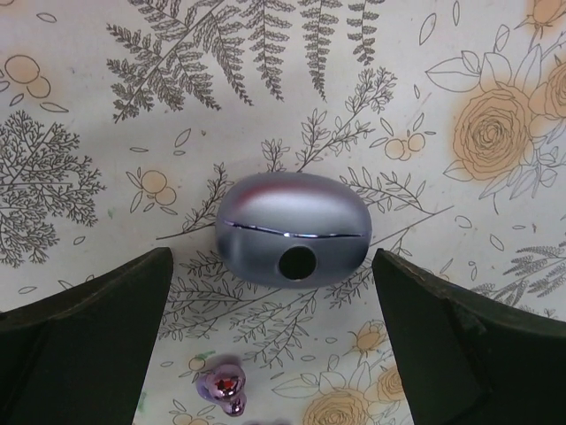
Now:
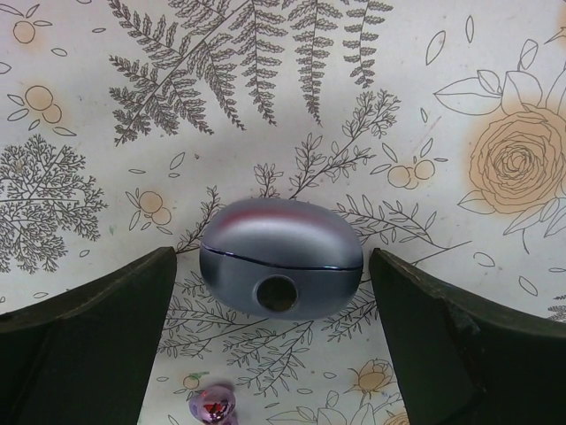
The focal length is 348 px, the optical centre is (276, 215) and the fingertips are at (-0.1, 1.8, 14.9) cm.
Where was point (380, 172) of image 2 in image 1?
[378, 145]
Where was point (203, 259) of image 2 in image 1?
[222, 234]
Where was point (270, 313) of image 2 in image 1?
[288, 283]
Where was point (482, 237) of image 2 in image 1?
[462, 202]
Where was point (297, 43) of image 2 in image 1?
[304, 19]
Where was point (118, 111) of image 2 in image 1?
[118, 85]
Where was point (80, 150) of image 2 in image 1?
[74, 127]
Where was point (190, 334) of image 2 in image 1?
[196, 315]
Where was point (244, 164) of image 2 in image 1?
[251, 140]
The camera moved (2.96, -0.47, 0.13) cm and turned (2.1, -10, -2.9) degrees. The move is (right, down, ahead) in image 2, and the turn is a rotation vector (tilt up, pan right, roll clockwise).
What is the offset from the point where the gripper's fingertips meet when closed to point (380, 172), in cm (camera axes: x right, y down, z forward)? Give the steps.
Match in image 1: (378, 145)
Lens distortion: small
Corrected for the turn = (378, 145) rotated by (-2.1, 10, 2.9) degrees = (451, 161)
Disparity in x = 451 − 380 = 71 px
Pixels from centre = 451 − 276 = 175 px
Depth = (focal length × move right − pixels from centre × move ahead) ÷ disparity = (348 × 2.96 − 175 × 0.13) ÷ 71 = (1030.08 − 22.75) ÷ 71 = 1007.33 ÷ 71 = 14.2 cm
Right of the camera = (x − centre x) × depth ÷ focal length = (380 − 276) × 14.2 ÷ 348 = 4.2 cm
Down from the camera = (y − centre y) × depth ÷ focal length = (172 − 215) × 14.2 ÷ 348 = -1.8 cm
Offset = (right, down, depth) − fingertips = (4.2, -1.8, 14.2) − (-0.1, 1.8, 14.9) = (4.3, -3.6, -0.7) cm
Between the fingers? no
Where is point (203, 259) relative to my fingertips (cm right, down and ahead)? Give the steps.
Match in image 1: (222, 234)
Lens distortion: small
Corrected for the turn = (222, 234) rotated by (-2.1, 10, 2.9) degrees = (282, 245)
Disparity in x = 282 − 203 = 79 px
Pixels from centre = 282 − 276 = 6 px
Depth = (focal length × move right − pixels from centre × move ahead) ÷ disparity = (348 × 2.96 − 6 × 0.13) ÷ 79 = (1030.08 − 0.78) ÷ 79 = 1029.3 ÷ 79 = 13.0 cm
Right of the camera = (x − centre x) × depth ÷ focal length = (203 − 276) × 13.0 ÷ 348 = -2.7 cm
Down from the camera = (y − centre y) × depth ÷ focal length = (259 − 215) × 13.0 ÷ 348 = 1.6 cm
Offset = (right, down, depth) − fingertips = (-2.7, 1.6, 13.0) − (-0.1, 1.8, 14.9) = (-2.6, -0.2, -1.9) cm
Between the fingers? maybe
